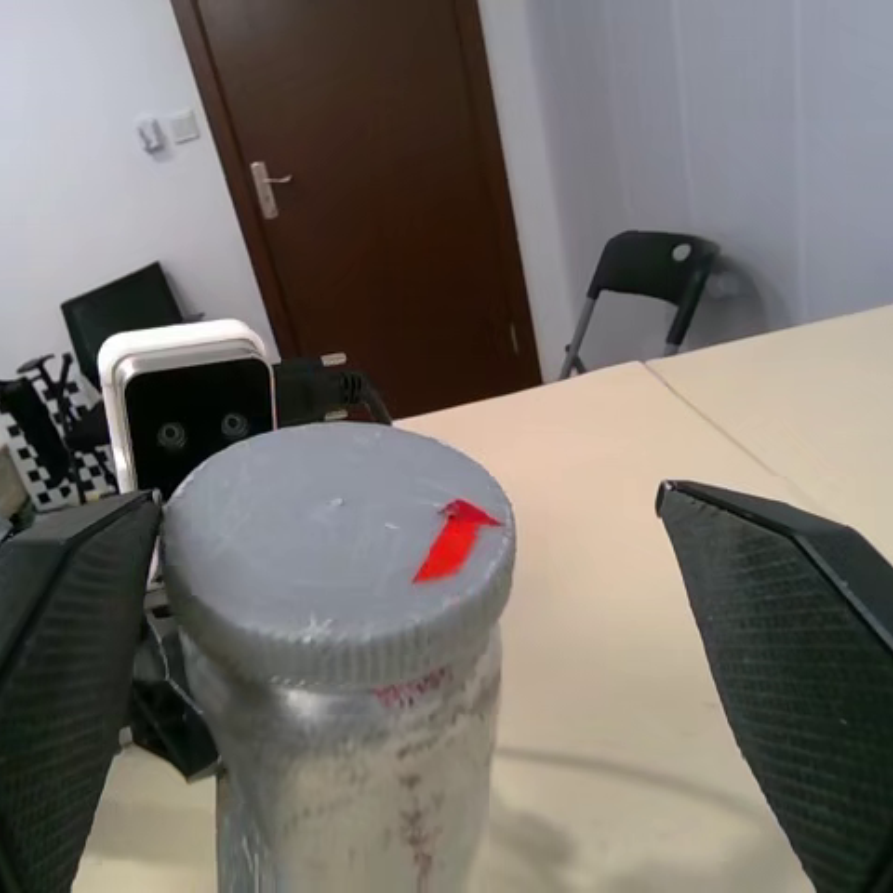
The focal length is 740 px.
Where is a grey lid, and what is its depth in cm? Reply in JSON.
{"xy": [302, 534], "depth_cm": 9.3}
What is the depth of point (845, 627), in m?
0.066
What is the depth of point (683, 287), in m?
1.079
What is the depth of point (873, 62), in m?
0.809
